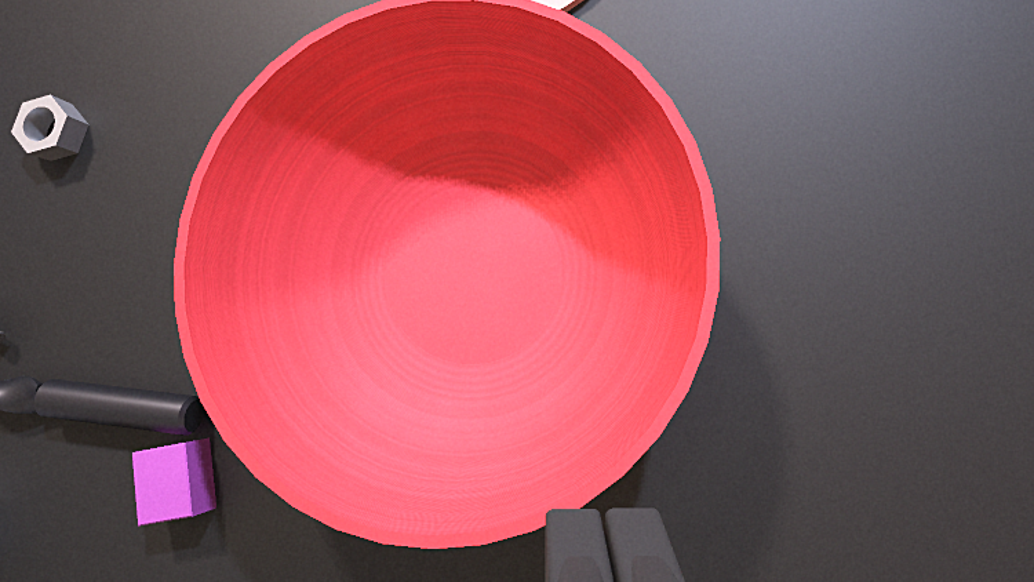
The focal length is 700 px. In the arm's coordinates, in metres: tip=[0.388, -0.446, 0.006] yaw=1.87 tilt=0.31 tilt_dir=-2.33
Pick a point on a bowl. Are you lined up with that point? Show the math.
Bowl: pixel (447, 268)
Going straight down, the gripper lands at: (619, 462)
Gap right in the image ≈ -0.054 m
Gap up in the image ≈ 0.060 m
Image right, in the arm's axes = (cos(yaw), sin(yaw)) = (cos(1.87), sin(1.87)) = (-0.295, 0.956)
Image up, in the arm's axes = (-sin(yaw), cos(yaw)) = (-0.956, -0.295)
Move = gap right × image right + gap up × image up = -0.054 × (-0.295, 0.956) + 0.060 × (-0.956, -0.295) = (-0.041, -0.069) m
New position = tip + move = (0.388, -0.446) + (-0.041, -0.069) = (0.347, -0.515) m
Length of the move = √((-0.041)² + (-0.069)²) = 0.080 m
Lined up (within 0.02 m)? 0.080 ≥ 0.02, so no
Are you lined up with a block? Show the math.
Block: pixel (174, 482)
Going straight down, the gripper lands at: (619, 462)
Gap right in the image ≈ -0.137 m
Gap up in the image ≈ -0.006 m
Image right, in the arm's axes = (cos(yaw), sin(yaw)) = (cos(1.87), sin(1.87)) = (-0.295, 0.956)
Image up, in the arm's axes = (-sin(yaw), cos(yaw)) = (-0.956, -0.295)
Move = gap right × image right + gap up × image up = -0.137 × (-0.295, 0.956) + (-0.006) × (-0.956, -0.295) = (0.046, -0.129) m
New position = tip + move = (0.388, -0.446) + (0.046, -0.129) = (0.434, -0.575) m
Length of the move = √(0.046² + (-0.129)²) = 0.137 m
Lined up (within 0.02 m)? 0.137 ≥ 0.02, so no
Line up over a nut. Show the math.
Nut: pixel (40, 122)
Going straight down, the gripper lands at: (619, 462)
Gap right in the image ≈ -0.207 m
Gap up in the image ≈ 0.116 m
Image right, in the arm's axes = (cos(yaw), sin(yaw)) = (cos(1.87), sin(1.87)) = (-0.295, 0.956)
Image up, in the arm's axes = (-sin(yaw), cos(yaw)) = (-0.956, -0.295)
Move = gap right × image right + gap up × image up = -0.207 × (-0.295, 0.956) + 0.116 × (-0.956, -0.295) = (-0.050, -0.232) m
New position = tip + move = (0.388, -0.446) + (-0.050, -0.232) = (0.338, -0.678) m
Length of the move = √((-0.050)² + (-0.232)²) = 0.237 m
Lined up to begin with (within 0.02 m)? 0.237 ≥ 0.02, so no
